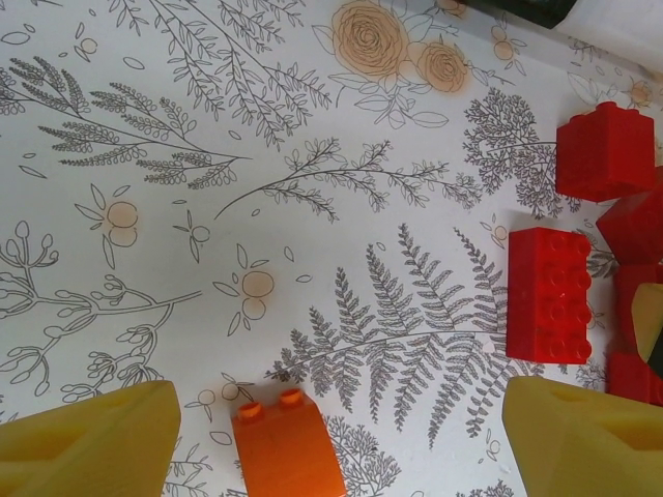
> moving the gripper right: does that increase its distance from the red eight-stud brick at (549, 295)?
No
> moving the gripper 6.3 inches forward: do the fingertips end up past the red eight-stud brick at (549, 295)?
Yes
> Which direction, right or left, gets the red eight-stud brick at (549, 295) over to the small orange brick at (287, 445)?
Left
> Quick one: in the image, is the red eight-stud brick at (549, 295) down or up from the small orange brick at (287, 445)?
Up
